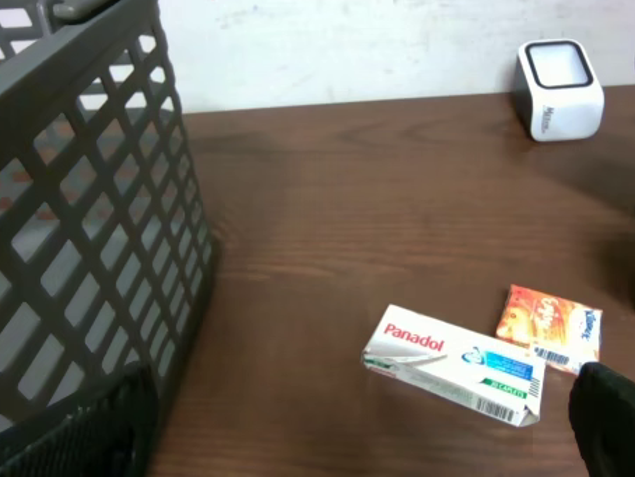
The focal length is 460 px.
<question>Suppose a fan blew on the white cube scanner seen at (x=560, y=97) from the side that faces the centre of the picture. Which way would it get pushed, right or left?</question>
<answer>right</answer>
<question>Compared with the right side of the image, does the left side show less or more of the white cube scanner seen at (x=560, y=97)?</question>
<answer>less</answer>
